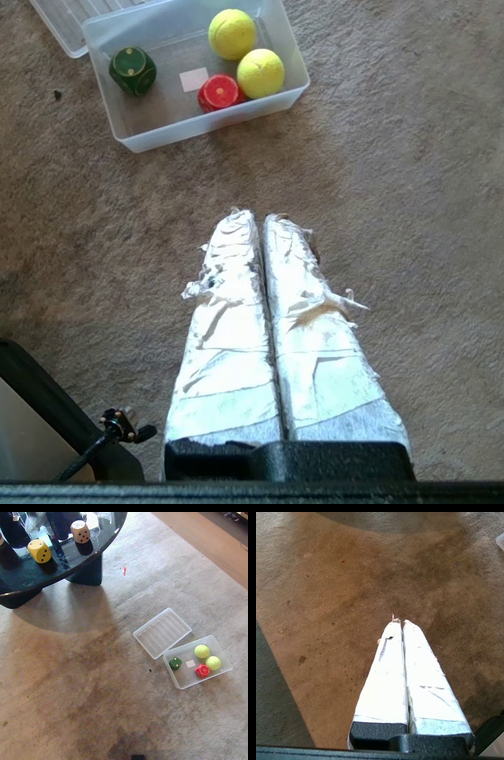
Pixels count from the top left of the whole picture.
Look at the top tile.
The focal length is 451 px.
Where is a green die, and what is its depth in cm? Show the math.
Pixel: (133, 69)
Edges: (118, 85), (149, 57)
Apparent span = sqrt((149 - 118)^2 + (85 - 57)^2) = 42 px
Physical span: about 5.9 cm
Distance = focal length * physical span / apparent span = 451 * 5.9 / 42 = 63.4 cm
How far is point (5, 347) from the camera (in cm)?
41.3
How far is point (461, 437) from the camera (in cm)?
62.0
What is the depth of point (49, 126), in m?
0.654
